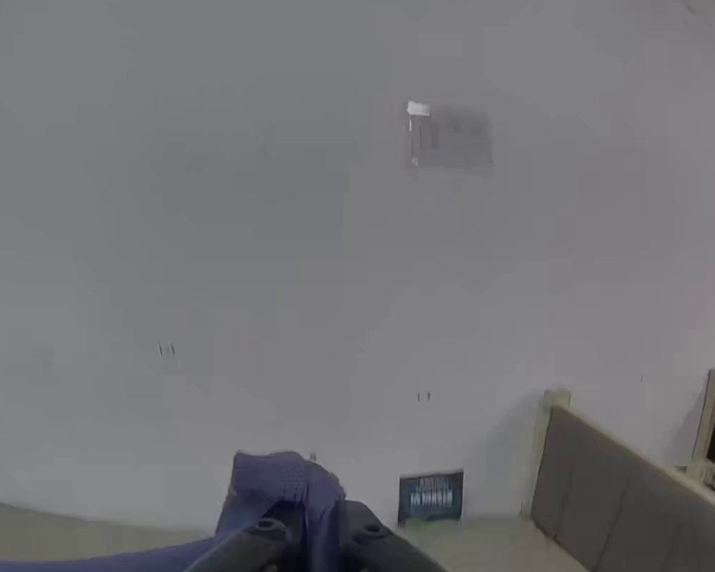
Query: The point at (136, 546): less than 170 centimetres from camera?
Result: Yes
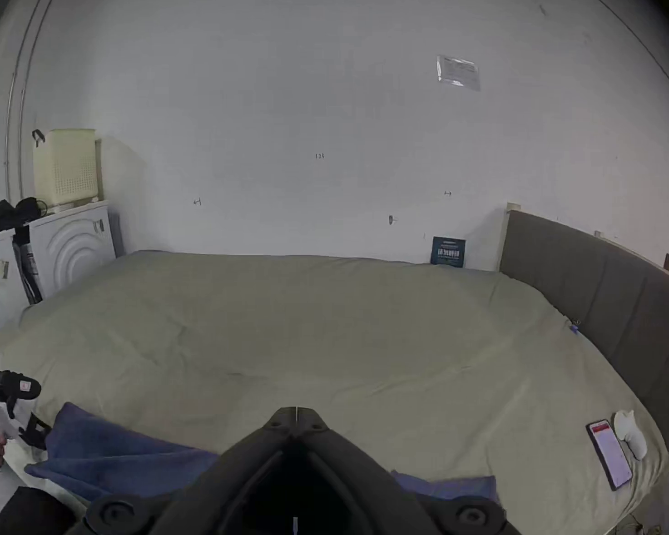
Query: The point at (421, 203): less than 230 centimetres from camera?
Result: Yes
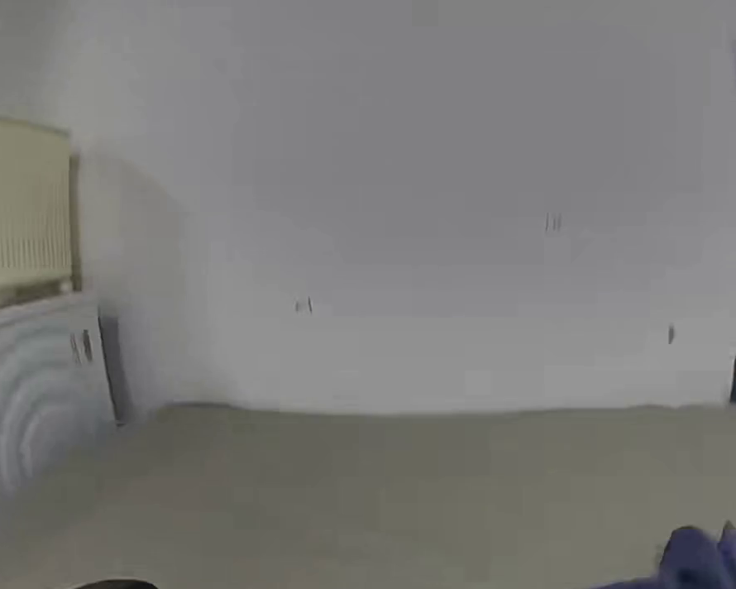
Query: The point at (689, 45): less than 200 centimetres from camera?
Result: Yes
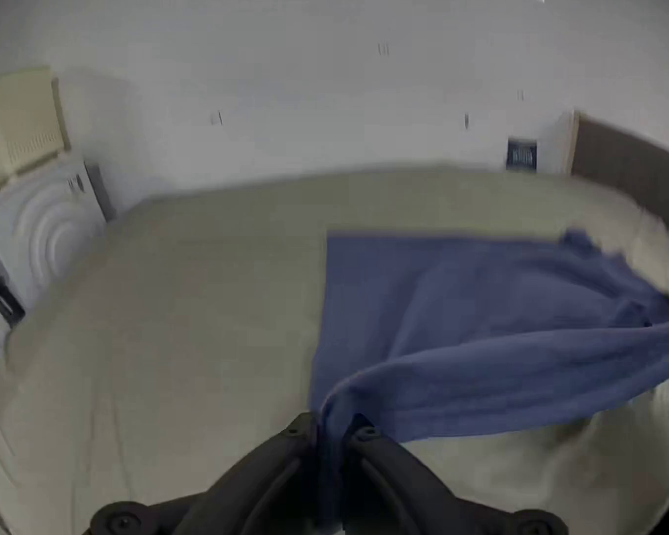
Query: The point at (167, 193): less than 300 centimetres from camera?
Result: Yes
